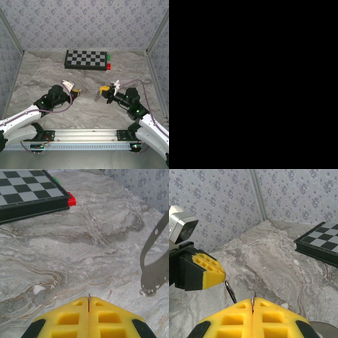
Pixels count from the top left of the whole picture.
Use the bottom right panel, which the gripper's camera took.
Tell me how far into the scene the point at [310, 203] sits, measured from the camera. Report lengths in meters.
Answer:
Estimated at 0.650 m.
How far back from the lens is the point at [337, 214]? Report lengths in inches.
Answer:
The point at [337, 214] sits about 22.9 in away.
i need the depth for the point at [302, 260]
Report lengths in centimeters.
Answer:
It's 48.2 cm away.
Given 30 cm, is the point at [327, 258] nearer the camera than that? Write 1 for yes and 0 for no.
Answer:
0
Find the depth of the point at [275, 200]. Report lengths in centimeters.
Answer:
Roughly 81.8 cm.
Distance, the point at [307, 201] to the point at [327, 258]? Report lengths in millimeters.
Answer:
Estimated: 346 mm.
